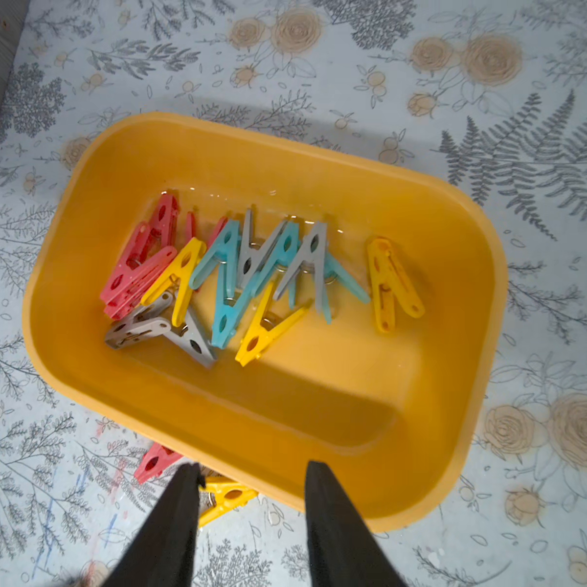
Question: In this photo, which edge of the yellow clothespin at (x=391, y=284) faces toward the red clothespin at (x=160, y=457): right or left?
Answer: Left

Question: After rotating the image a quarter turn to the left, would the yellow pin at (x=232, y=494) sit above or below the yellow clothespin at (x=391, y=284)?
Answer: Below

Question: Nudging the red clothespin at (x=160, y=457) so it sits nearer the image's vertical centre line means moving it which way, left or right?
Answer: Right

